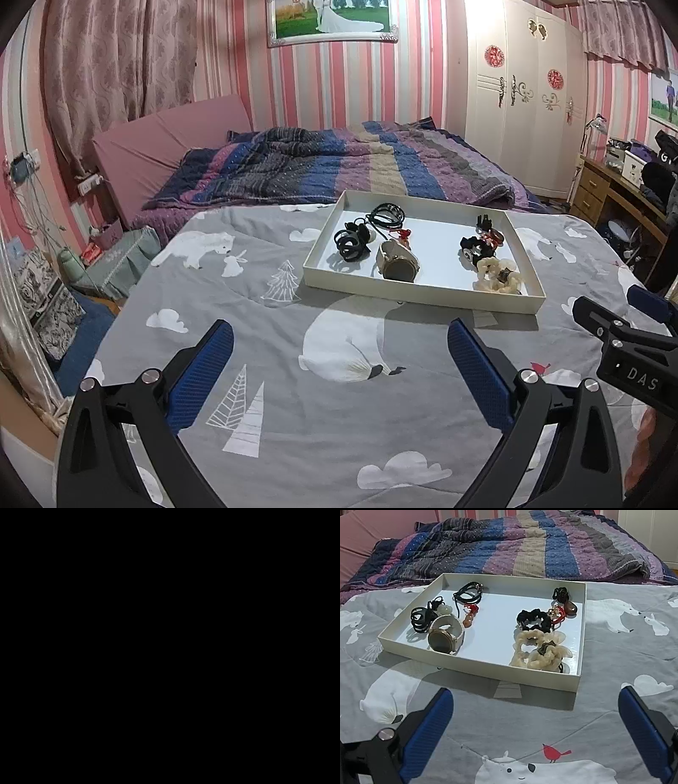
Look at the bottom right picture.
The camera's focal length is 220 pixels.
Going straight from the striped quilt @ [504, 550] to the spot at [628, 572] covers 76.0 cm.
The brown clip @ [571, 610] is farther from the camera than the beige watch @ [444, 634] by 6.6 cm.
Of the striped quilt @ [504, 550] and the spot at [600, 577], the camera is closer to the spot at [600, 577].
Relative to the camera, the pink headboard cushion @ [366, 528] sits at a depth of 144.1 cm.
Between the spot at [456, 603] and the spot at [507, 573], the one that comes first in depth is the spot at [456, 603].
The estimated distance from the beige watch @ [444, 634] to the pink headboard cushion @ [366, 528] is 187.9 cm.
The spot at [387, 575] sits 128.2 cm from the camera.
